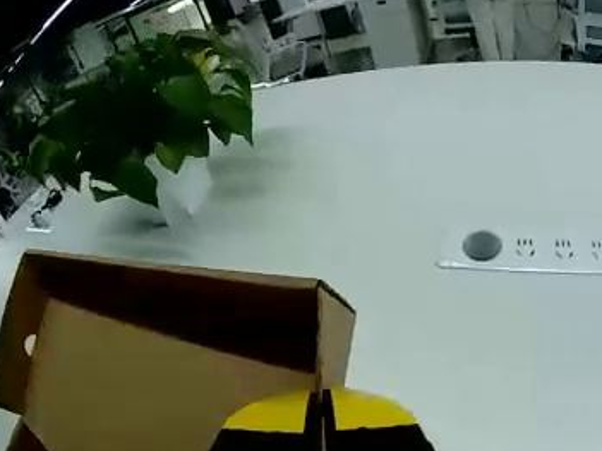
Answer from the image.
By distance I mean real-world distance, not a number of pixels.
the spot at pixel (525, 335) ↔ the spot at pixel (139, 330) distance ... 11.3 in
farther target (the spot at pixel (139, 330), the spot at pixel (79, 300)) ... the spot at pixel (79, 300)
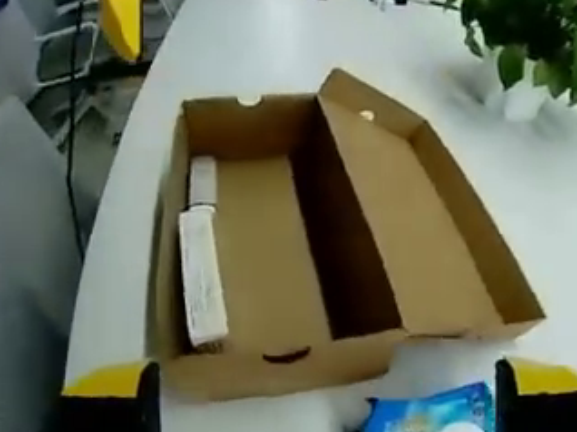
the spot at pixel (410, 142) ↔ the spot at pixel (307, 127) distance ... 5.5 in
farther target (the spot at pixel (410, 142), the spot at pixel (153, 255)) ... the spot at pixel (410, 142)
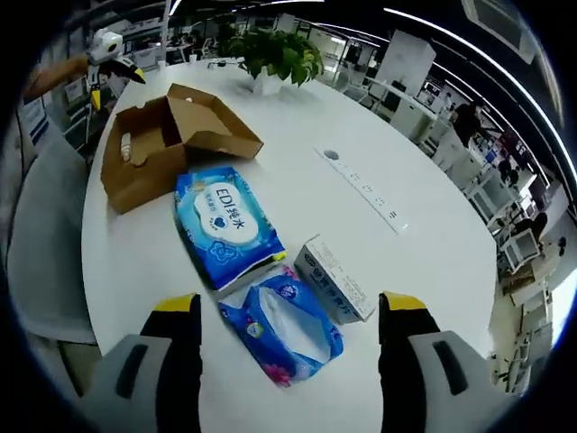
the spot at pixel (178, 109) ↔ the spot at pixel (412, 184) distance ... 25.9 in
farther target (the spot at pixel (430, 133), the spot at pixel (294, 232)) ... the spot at pixel (430, 133)
